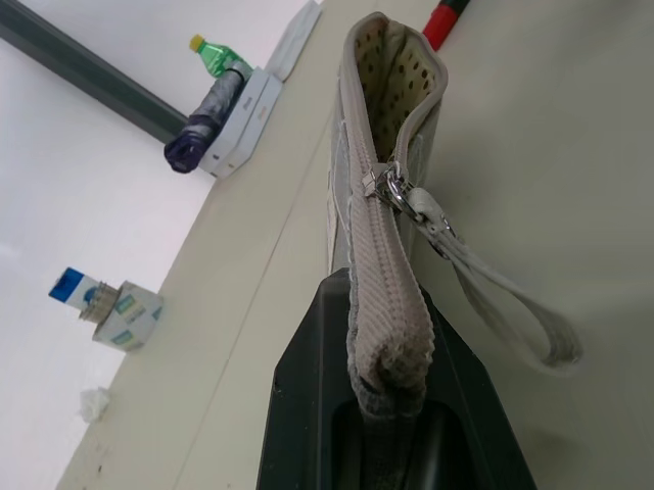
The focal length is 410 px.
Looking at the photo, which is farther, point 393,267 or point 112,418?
point 112,418

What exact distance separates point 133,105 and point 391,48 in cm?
92.7

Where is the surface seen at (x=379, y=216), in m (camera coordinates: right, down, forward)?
(0.009, -0.005, 0.072)

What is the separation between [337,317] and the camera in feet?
0.230

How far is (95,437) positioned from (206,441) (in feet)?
1.126

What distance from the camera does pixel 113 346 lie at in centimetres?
55.2

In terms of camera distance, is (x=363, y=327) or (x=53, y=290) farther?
(x=53, y=290)

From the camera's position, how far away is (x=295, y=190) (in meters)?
0.378

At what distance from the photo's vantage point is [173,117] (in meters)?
0.944

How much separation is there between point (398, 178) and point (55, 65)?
102.8 cm

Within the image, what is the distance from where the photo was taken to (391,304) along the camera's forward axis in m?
0.060

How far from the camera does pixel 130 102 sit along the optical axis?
0.901 metres

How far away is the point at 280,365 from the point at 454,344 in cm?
2.9

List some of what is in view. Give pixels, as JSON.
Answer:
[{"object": "looped strap", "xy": [510, 307]}]

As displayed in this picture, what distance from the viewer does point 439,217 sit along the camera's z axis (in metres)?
0.074

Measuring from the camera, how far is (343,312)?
0.234 ft

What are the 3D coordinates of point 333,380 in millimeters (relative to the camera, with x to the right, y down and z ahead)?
(1, 20, 60)

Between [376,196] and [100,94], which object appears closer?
[376,196]
